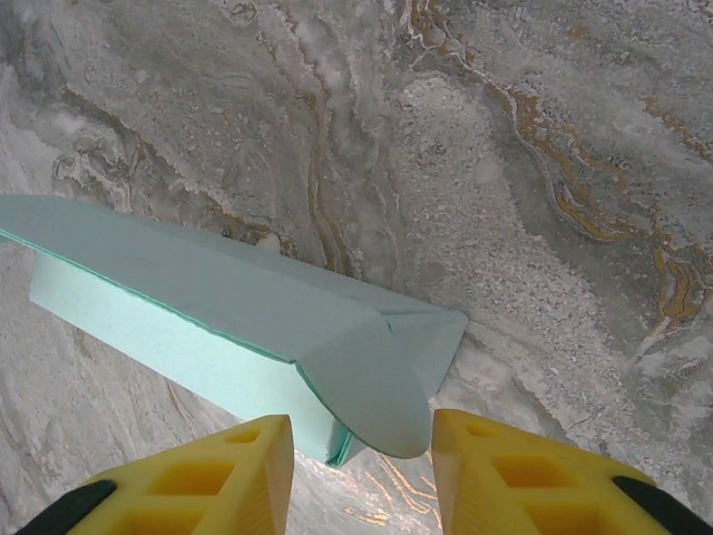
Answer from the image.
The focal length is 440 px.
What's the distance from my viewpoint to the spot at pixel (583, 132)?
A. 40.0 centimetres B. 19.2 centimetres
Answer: B
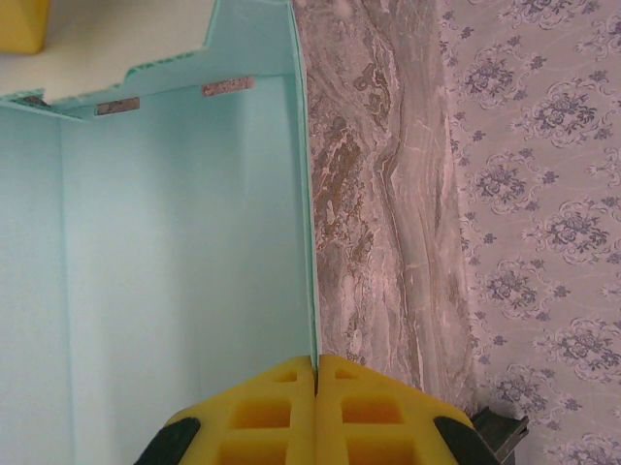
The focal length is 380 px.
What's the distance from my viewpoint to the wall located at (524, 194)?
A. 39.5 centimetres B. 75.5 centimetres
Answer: A
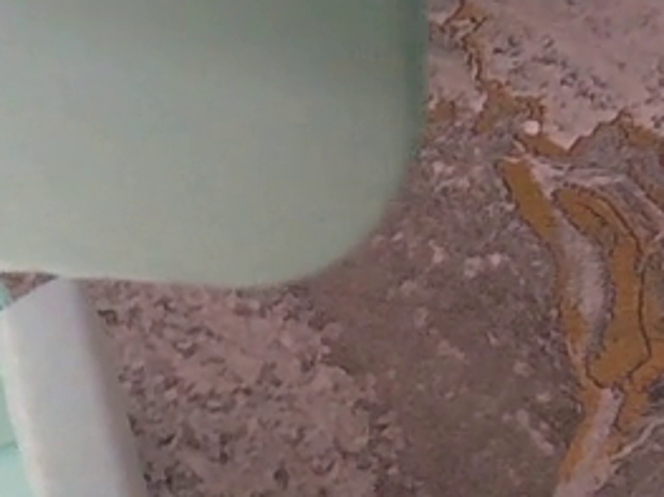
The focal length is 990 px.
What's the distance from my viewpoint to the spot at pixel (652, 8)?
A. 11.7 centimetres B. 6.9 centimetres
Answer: A
